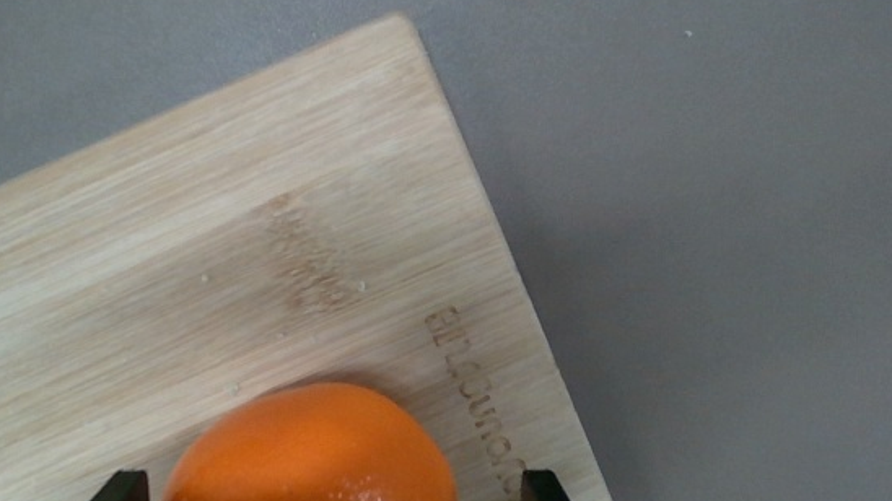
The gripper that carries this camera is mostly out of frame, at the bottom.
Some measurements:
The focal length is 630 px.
I need the distance from the fingertips to the cutting board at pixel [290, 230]. In centimeters, please. -> 7.0cm
